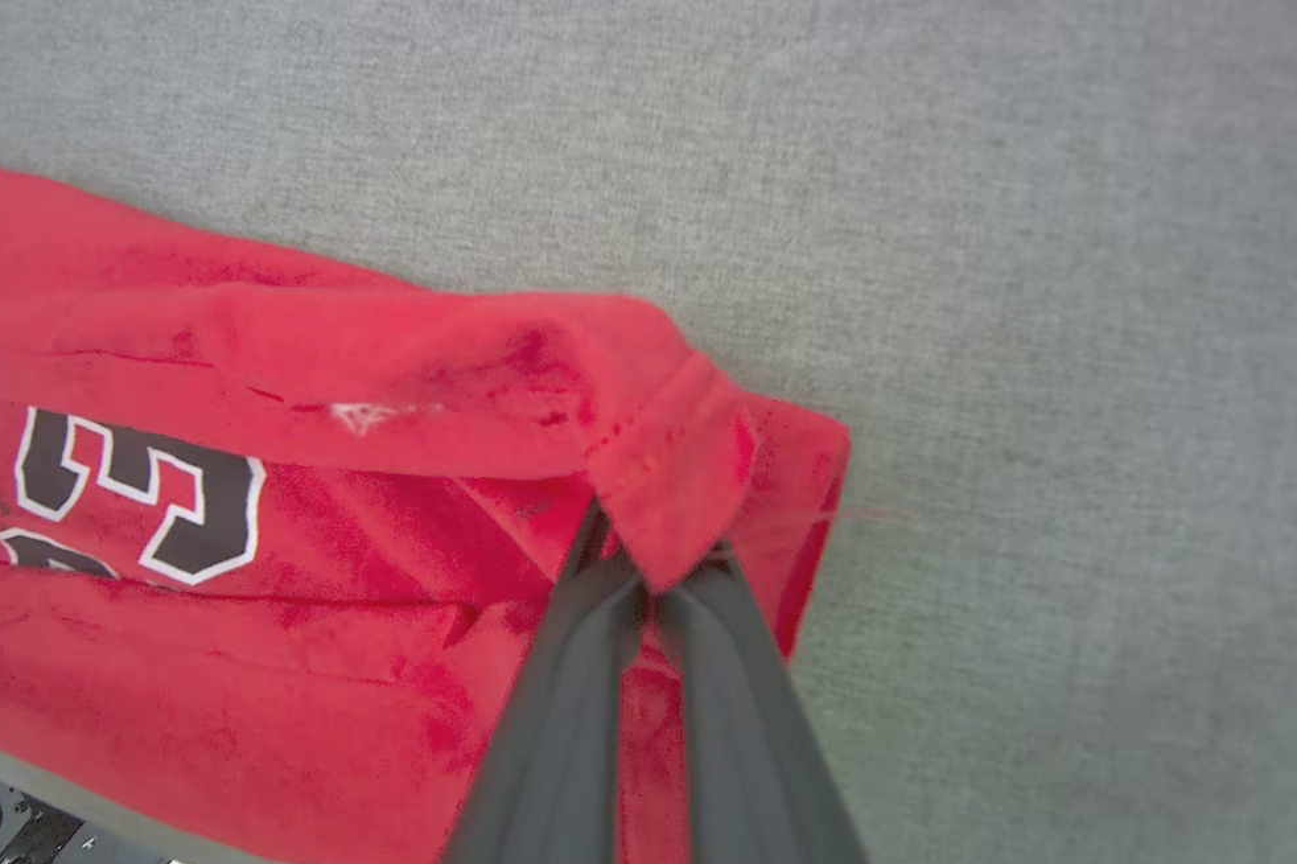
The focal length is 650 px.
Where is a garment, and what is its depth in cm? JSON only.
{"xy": [317, 441], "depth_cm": 14.0}
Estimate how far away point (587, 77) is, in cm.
15.8
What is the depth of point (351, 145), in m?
0.17
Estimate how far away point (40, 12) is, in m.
0.19
